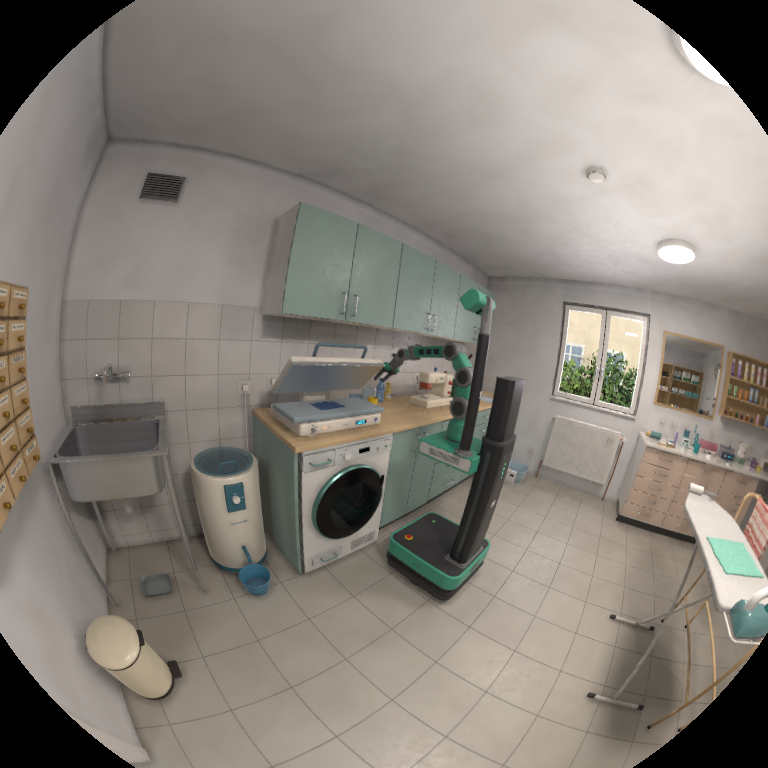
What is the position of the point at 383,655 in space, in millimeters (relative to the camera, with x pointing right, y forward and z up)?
(-2, 847, -1276)

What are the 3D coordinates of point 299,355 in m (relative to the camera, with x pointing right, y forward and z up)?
(-0.553, 1.741, 0.186)

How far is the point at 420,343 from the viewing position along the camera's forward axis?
2590 mm

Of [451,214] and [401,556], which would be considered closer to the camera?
[401,556]

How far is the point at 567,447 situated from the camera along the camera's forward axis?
8.566ft

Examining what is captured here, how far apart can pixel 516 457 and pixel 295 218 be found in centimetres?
342.6

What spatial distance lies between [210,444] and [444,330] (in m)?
1.967

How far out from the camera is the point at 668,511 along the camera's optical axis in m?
1.400

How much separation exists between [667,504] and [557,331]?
2.299 meters

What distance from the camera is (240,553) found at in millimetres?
1168

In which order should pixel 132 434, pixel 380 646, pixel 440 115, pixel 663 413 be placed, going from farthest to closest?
pixel 663 413
pixel 132 434
pixel 380 646
pixel 440 115

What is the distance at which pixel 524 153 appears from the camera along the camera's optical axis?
0.885m

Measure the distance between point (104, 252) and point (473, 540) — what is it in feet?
7.929

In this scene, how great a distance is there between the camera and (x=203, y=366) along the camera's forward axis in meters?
1.309

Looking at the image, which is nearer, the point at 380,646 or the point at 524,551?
the point at 380,646

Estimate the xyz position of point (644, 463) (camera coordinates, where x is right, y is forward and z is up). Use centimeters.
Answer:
(242.3, 167.0, -73.9)

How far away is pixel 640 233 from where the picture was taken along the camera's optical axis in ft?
3.575

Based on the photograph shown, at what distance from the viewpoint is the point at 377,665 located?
0.786 meters

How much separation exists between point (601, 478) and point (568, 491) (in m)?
0.430

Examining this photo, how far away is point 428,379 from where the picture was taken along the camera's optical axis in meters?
2.152

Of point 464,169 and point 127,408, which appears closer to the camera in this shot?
point 127,408

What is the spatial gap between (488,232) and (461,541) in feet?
7.498

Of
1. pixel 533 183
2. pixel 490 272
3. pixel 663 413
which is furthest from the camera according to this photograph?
pixel 490 272
